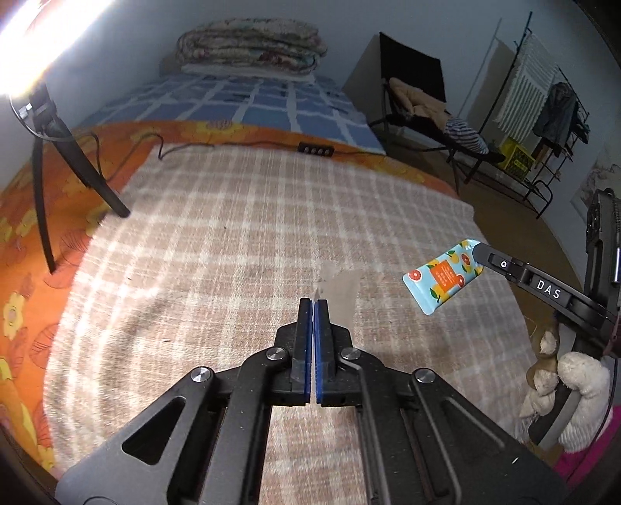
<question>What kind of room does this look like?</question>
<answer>A bedroom</answer>
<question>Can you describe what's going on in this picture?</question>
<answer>In a bedroom, a black gripper reaches over a bed with a checked cloth while a gloved hand at the right holds another gripper gripping a small packet or tube with orange fruit on it.</answer>
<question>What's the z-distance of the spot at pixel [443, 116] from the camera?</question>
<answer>0.845 m</answer>
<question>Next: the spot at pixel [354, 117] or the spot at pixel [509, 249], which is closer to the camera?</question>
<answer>the spot at pixel [354, 117]</answer>
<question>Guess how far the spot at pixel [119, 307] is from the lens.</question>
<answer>0.159 m</answer>
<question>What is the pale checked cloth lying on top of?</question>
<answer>An orange floral cloth</answer>
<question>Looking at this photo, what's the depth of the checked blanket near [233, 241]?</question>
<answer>0.242 m</answer>
